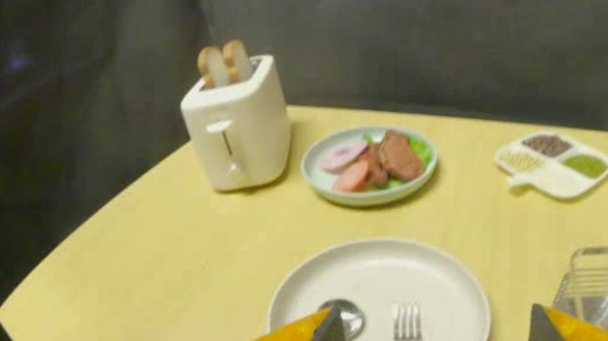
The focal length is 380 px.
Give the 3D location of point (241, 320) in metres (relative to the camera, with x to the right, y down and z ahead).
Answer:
(-0.077, 0.174, 0.371)

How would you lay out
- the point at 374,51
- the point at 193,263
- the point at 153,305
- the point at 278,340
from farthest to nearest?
the point at 374,51
the point at 193,263
the point at 153,305
the point at 278,340

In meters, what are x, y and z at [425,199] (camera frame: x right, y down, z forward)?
(0.159, 0.045, 0.490)

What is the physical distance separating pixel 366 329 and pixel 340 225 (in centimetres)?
17.9

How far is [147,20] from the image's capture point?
874mm

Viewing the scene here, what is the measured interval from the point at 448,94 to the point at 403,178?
0.333m

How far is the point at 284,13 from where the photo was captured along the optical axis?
820mm

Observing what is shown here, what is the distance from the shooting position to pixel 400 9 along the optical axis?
0.681m

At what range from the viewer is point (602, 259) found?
0.300 meters

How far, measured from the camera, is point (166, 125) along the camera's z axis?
1.034 m

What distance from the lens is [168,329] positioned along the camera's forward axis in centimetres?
37.3

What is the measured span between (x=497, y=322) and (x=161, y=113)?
38.52 inches

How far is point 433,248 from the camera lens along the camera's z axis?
0.379 metres

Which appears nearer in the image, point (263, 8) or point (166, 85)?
point (263, 8)

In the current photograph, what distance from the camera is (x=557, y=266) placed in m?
0.320

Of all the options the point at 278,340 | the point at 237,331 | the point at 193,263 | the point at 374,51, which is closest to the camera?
the point at 278,340

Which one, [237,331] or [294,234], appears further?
[294,234]

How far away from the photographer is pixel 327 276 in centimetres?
39.6

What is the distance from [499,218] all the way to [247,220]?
338mm

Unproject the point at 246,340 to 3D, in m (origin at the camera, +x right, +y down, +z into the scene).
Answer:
(-0.071, 0.187, 0.344)

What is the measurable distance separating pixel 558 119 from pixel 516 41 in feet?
0.687

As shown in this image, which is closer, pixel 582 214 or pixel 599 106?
pixel 582 214

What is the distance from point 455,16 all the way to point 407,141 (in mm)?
308
